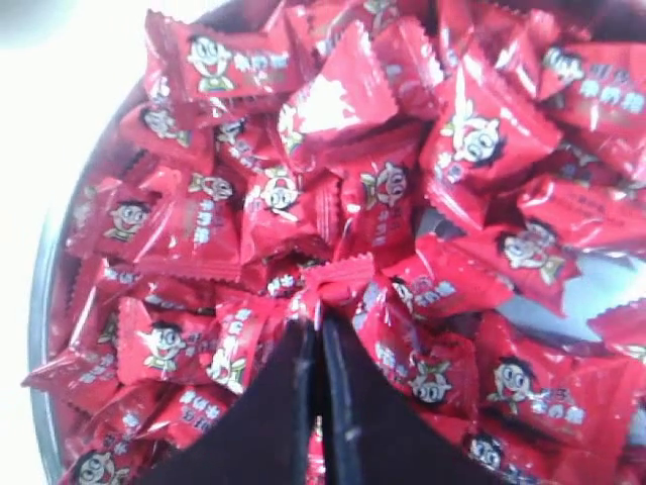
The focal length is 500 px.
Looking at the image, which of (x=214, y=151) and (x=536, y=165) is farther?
(x=214, y=151)

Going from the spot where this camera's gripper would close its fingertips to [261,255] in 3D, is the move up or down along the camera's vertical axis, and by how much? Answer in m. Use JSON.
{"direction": "up", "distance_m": 0.021}

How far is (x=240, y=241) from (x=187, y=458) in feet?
0.328

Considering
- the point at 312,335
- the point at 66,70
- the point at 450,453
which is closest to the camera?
the point at 450,453

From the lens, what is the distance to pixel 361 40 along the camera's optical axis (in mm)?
131

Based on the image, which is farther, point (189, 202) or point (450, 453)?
point (189, 202)

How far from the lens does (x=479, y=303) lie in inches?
5.26

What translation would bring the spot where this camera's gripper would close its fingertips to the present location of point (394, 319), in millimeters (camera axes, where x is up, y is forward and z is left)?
(2, 31, -23)

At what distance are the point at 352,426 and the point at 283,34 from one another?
10.7cm

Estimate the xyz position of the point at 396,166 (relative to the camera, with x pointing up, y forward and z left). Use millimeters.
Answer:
(15, 139, -21)

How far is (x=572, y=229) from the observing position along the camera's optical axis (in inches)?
4.77

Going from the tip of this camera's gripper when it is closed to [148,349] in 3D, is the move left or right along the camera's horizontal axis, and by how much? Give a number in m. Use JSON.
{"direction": "left", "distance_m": 0.054}

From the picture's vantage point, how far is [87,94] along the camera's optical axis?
212mm

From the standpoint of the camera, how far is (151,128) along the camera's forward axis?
0.158m

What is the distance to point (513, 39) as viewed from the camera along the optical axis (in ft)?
0.399

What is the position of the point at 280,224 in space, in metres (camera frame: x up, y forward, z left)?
(-0.001, 0.144, 0.012)

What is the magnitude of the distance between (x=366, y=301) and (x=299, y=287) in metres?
0.023

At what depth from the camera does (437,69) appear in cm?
13.5

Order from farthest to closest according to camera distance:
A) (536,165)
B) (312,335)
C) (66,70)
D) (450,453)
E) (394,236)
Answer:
(66,70) → (394,236) → (536,165) → (312,335) → (450,453)

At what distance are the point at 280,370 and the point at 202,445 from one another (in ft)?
0.080

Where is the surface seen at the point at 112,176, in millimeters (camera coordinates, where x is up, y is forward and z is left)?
(15, 170, 71)

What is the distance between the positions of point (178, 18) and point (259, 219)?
0.200ft

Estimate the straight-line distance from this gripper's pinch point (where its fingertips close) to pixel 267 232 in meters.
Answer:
0.042

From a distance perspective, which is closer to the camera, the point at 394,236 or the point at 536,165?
the point at 536,165

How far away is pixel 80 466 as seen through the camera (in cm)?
15.7

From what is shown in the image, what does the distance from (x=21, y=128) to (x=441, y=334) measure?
20.1 centimetres

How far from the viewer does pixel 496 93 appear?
0.390 ft
